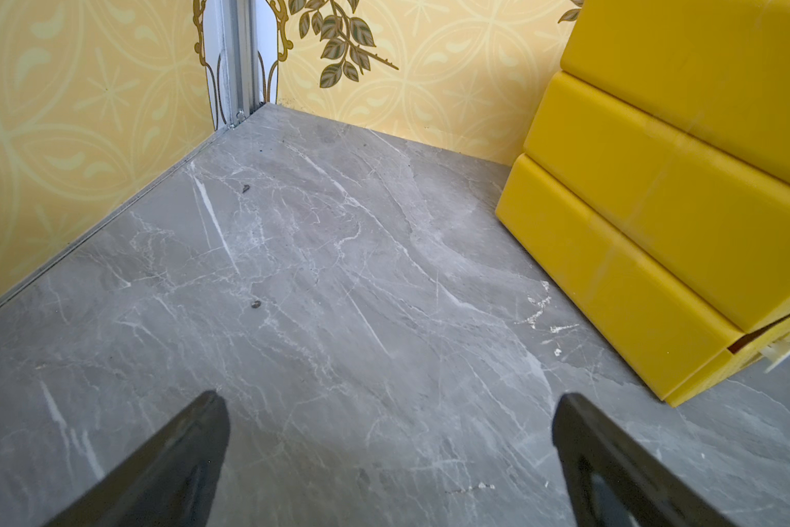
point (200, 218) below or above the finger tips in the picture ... Above.
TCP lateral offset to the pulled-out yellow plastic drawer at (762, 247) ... 20.1 centimeters to the right.
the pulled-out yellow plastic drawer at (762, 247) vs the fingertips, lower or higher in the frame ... Higher.
